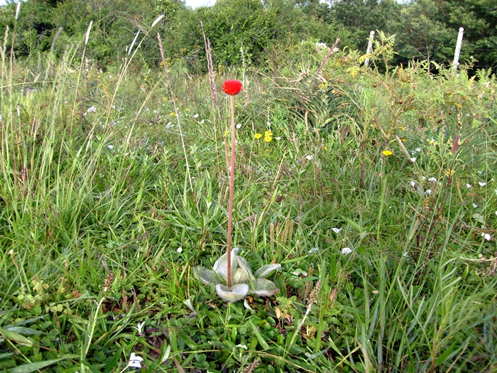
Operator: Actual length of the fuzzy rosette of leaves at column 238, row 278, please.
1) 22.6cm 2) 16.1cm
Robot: 2
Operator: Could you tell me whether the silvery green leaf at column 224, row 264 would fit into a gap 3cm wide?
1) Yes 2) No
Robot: 2
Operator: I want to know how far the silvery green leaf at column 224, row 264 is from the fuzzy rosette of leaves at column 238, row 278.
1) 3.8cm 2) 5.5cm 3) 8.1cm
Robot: 1
